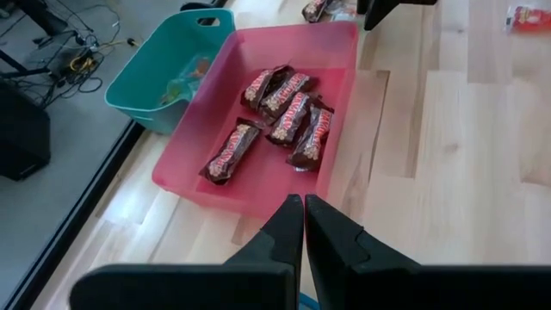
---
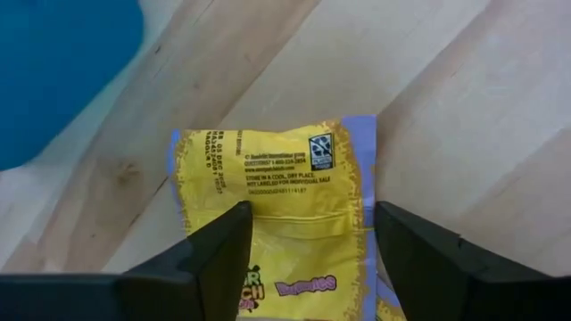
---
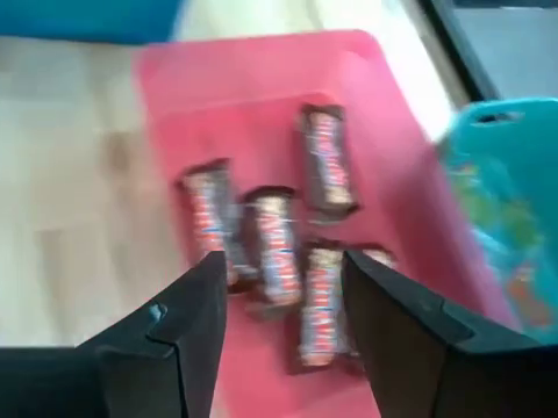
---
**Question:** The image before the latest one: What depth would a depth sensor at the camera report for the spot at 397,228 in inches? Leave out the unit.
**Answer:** 3.4

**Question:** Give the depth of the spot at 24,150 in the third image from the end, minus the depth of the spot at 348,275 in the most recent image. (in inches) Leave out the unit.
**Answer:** 68.7

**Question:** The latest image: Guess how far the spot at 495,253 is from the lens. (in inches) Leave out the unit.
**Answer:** 12.9

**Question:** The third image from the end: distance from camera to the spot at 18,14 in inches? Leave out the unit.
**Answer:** 136.4

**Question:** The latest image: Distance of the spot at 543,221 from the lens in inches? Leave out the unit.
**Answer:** 13.7

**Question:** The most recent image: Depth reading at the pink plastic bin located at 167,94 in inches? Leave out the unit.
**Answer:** 10.8

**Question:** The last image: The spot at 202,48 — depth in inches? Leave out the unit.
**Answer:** 9.6

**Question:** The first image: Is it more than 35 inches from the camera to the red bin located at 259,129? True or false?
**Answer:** False

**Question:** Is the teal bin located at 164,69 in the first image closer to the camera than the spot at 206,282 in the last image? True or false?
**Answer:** False

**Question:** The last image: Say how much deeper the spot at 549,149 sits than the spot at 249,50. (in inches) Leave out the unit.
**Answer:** 2.9

